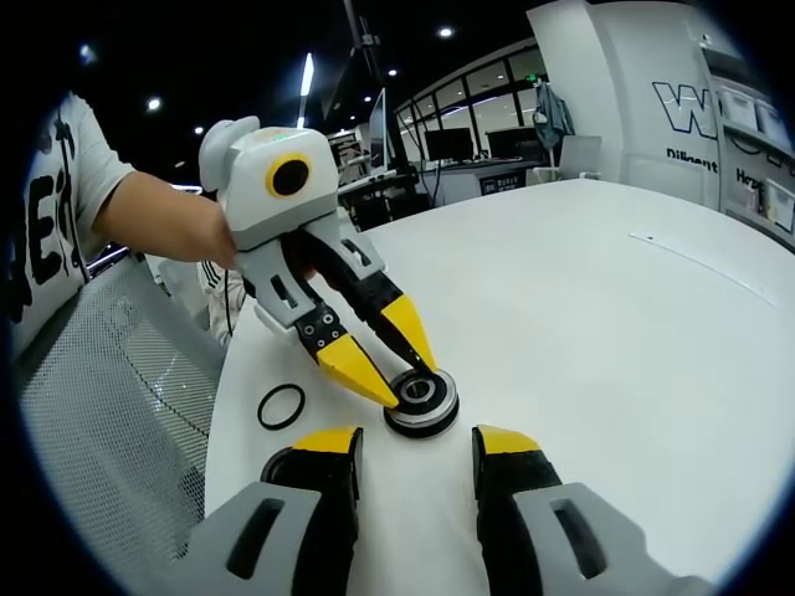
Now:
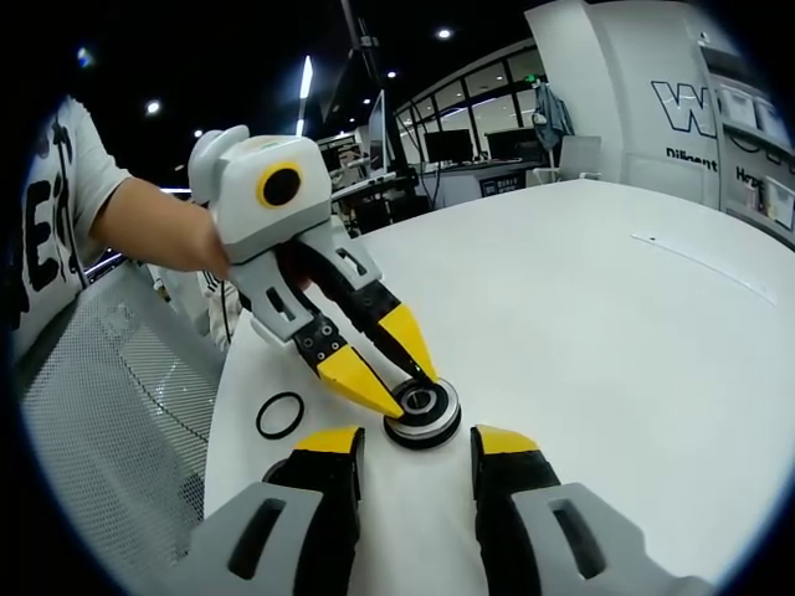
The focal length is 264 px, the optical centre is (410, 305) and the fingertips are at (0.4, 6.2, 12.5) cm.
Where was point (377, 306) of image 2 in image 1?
[379, 296]
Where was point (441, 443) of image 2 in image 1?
[440, 432]
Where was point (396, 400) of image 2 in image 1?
[394, 391]
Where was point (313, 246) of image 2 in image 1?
[319, 236]
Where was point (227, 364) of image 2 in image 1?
[229, 356]
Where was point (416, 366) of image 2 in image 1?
[416, 356]
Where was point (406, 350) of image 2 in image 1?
[407, 340]
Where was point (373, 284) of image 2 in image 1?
[376, 275]
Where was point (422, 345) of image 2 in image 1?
[423, 336]
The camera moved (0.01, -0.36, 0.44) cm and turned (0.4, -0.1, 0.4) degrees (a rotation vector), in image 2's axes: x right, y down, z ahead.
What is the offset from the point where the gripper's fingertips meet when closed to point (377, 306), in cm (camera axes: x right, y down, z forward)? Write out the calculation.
Match in image 1: (379, 296)
Lens distortion: small
Corrected for the turn = (379, 296) rotated by (-0.4, 0.1, -0.4) degrees = (379, 298)
Parallax in y = 298 − 306 = -8 px, too small to triangulate
Estimated depth ≈ 14.4 cm
Right of the camera = (x − centre x) × depth / focal length = (377 − 410) × 14.4 / 264 = -1.8 cm
Down from the camera = (y − centre y) × depth / focal length = (306 − 305) × 14.4 / 264 = 0.1 cm
From the fingertips = (right, down, depth) − fingertips = (-1.8, 0.1, 14.4) − (0.4, 6.2, 12.5) = (-2.2, -6.1, 1.9) cm
Between the fingers? no
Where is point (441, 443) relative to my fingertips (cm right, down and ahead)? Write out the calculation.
Match in image 1: (440, 432)
Lens distortion: small
Corrected for the turn = (440, 432) rotated by (-0.4, 0.1, -0.4) degrees = (441, 434)
Parallax in y = 434 − 443 = -9 px, too small to triangulate
Estimated depth ≈ 12.5 cm
Right of the camera ≈ 1.7 cm
Down from the camera ≈ 7.3 cm
From the fingertips = (right, down, depth) − fingertips = (1.7, 7.3, 12.5) − (0.4, 6.2, 12.5) = (1.3, 1.1, 0.0) cm
Between the fingers? maybe
